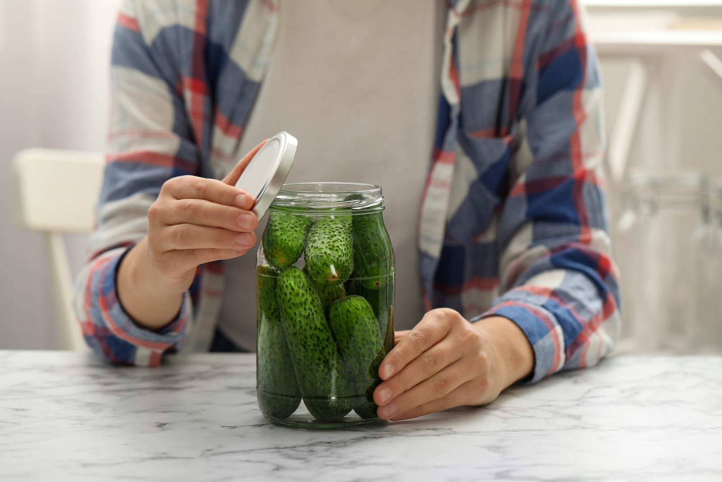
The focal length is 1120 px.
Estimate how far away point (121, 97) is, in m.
1.209
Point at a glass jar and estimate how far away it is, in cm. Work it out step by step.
Location: (323, 303)
Edges: (315, 425), (332, 183)
Span in the image = sqrt((332 - 315)^2 + (425 - 183)^2) = 243 px
True span ≈ 17.7 cm
Distance = focal length * true span / span in the image = 1120 * 17.7 / 243 = 81.6 cm
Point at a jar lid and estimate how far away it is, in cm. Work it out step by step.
Location: (269, 171)
Edges: (251, 210), (287, 132)
Span in the image = sqrt((287 - 251)^2 + (210 - 132)^2) = 86 px
True span ≈ 6.2 cm
Distance = focal length * true span / span in the image = 1120 * 6.2 / 86 = 80.7 cm
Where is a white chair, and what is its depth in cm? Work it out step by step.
Location: (58, 214)
Edges: (54, 150), (68, 349)
Span in the image = sqrt((68 - 54)^2 + (349 - 150)^2) = 199 px
True span ≈ 29.4 cm
Distance = focal length * true span / span in the image = 1120 * 29.4 / 199 = 165.5 cm
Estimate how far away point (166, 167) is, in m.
1.198
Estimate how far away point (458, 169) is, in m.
1.245
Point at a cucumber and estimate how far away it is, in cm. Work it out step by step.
Location: (273, 353)
Edges: (264, 265), (280, 418)
Span in the image = sqrt((280 - 264)^2 + (418 - 265)^2) = 154 px
True span ≈ 11.4 cm
Distance = focal length * true span / span in the image = 1120 * 11.4 / 154 = 82.9 cm
